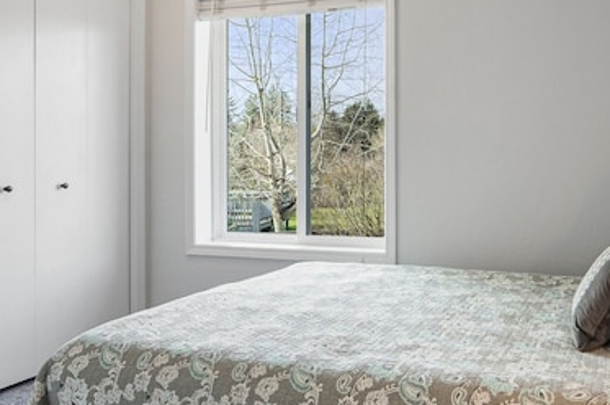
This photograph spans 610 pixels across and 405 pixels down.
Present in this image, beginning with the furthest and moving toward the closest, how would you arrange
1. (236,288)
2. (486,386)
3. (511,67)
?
(511,67) > (236,288) > (486,386)

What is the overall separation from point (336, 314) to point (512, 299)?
2.38 feet

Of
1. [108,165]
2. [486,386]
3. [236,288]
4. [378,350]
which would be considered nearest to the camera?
[486,386]

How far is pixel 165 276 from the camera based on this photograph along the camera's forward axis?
4535 mm

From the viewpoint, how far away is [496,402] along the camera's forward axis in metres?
1.74

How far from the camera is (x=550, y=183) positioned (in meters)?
3.57

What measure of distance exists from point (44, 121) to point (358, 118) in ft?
5.50

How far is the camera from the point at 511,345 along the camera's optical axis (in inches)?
84.6

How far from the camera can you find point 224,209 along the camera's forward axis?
4.59 meters

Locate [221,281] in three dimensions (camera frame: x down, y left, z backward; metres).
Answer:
(0.46, 0.48, -4.38)

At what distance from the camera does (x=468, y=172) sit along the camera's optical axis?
3.73 metres

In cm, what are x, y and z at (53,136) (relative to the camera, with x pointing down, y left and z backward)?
(-35, 131, -390)

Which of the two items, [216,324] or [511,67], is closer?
[216,324]

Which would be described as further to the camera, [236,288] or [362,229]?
[362,229]

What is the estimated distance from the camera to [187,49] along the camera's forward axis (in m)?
4.36

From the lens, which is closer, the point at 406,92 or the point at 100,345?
the point at 100,345

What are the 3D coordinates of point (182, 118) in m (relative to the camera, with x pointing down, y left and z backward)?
(-0.50, 0.73, -4.41)

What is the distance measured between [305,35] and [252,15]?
1.06 feet

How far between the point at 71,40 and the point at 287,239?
1641 mm

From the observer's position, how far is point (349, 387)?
188cm

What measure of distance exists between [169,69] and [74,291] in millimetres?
1380

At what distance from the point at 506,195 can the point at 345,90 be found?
44.2 inches

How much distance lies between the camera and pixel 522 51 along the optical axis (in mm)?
3583
